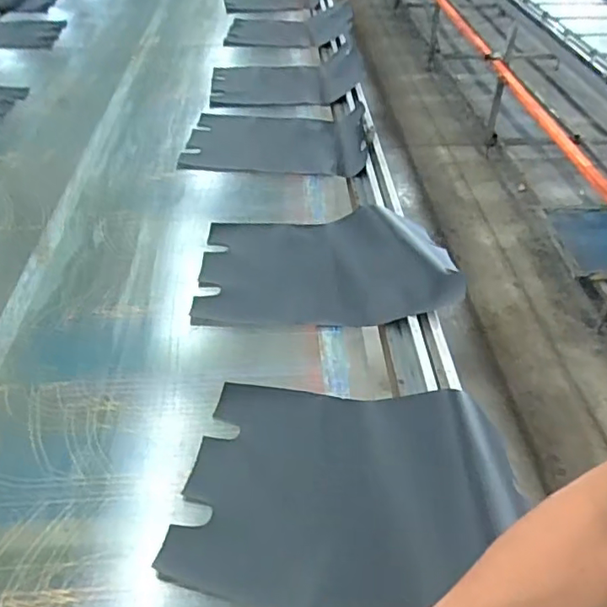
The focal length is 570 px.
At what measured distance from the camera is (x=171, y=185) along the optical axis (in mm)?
1366

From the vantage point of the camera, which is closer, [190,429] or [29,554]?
[29,554]

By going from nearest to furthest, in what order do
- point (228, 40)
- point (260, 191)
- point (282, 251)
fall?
point (282, 251), point (260, 191), point (228, 40)

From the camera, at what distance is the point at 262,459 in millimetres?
782

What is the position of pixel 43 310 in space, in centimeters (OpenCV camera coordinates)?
(-46.6, 1.3, 103.1)

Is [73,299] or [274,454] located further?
[73,299]

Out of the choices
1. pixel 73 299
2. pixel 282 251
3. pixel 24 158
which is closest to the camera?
pixel 73 299

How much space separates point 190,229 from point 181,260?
0.093 m

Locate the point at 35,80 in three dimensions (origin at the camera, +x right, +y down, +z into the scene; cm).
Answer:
(-95.3, -79.4, 207.0)

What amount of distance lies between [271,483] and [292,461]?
0.134ft

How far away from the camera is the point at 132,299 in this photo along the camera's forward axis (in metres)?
1.041

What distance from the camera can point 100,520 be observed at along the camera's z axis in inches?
28.53

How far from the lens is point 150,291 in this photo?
3.480 feet

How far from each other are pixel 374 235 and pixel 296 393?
405 mm

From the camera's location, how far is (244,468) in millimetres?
772

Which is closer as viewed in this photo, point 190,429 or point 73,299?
point 190,429

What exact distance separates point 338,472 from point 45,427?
1.408 ft

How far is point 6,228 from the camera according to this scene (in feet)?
4.014

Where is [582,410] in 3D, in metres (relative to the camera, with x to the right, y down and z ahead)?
(0.885, 0.339, 1.768)

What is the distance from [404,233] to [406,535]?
23.41 inches

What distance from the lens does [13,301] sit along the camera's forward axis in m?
1.050

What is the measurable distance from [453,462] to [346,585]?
0.209 m

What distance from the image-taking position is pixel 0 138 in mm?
1578
